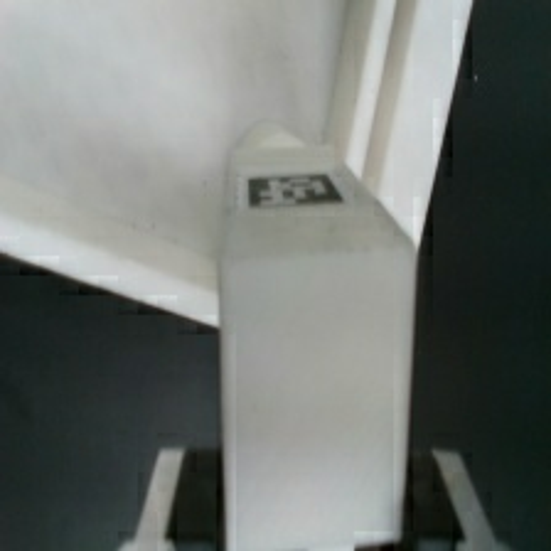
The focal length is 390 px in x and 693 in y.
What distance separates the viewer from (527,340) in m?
0.203

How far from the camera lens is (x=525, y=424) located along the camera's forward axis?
212mm

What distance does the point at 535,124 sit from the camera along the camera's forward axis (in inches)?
7.18

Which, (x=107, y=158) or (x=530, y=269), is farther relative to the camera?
(x=530, y=269)

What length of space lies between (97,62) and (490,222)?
0.173m

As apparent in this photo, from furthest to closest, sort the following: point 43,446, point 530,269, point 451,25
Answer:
point 530,269 > point 43,446 > point 451,25

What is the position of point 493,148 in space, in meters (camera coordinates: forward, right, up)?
(0.179, 0.098, 0.032)

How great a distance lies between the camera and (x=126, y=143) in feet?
0.464

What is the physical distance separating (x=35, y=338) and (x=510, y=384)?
0.221 meters

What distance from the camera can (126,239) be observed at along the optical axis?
0.140m

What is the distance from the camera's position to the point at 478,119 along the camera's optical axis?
0.175 metres

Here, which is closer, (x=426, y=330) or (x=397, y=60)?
(x=397, y=60)

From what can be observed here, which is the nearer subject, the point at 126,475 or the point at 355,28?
the point at 355,28

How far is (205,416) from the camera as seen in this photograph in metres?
0.167

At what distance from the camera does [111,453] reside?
16.0 centimetres

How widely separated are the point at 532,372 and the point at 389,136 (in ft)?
0.437

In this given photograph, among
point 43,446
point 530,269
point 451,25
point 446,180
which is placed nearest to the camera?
point 451,25

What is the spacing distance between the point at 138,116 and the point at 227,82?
33 mm

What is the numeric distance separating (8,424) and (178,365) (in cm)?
6.3

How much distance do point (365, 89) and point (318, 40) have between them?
2.8 centimetres

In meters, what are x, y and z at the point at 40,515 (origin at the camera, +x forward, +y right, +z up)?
(0.157, -0.096, -0.055)

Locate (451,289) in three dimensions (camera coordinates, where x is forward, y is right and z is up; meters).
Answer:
(0.186, 0.082, -0.005)

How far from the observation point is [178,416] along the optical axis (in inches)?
6.46
